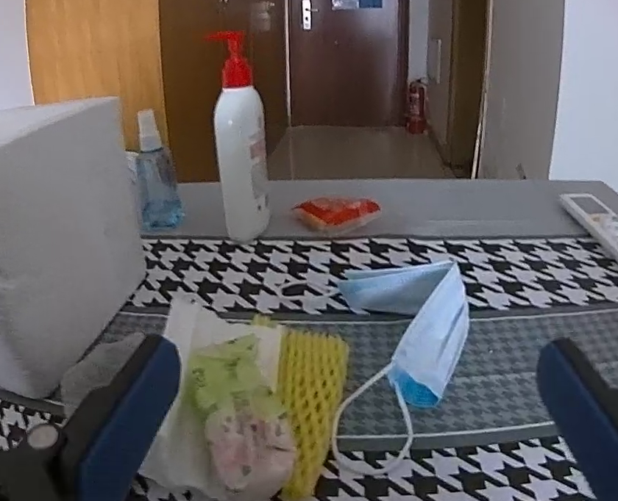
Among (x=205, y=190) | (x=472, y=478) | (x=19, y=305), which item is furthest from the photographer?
(x=205, y=190)

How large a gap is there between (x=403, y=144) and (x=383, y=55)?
34.29 inches

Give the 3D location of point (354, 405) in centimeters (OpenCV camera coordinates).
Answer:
(2.6, 9.2, 25.6)

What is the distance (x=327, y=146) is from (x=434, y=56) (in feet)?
3.62

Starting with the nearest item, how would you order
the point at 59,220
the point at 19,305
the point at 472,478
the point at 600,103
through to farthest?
the point at 472,478 < the point at 19,305 < the point at 59,220 < the point at 600,103

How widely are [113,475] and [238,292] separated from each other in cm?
29.3

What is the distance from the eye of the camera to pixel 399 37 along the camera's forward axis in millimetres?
3439

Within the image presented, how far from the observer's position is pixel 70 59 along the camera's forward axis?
1.36m

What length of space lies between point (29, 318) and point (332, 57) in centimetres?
376.5

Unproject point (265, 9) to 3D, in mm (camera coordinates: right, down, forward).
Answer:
(-331, -1616, 2739)

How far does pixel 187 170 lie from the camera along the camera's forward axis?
166.1cm

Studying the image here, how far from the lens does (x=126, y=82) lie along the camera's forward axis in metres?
1.39

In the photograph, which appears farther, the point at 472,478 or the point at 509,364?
the point at 509,364

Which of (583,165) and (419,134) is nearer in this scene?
(583,165)

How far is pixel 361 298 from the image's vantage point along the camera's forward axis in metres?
0.33

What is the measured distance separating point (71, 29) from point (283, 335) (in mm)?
1561

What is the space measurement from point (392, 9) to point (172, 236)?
3.59m

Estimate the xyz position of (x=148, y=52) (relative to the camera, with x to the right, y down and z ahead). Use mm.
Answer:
(-548, -642, 1331)

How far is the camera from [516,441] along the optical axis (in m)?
0.22

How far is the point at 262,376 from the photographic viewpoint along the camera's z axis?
22.6cm

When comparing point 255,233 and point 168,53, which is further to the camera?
point 168,53

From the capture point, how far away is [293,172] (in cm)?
284.0

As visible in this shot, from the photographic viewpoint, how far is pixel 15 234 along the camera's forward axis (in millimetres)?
221
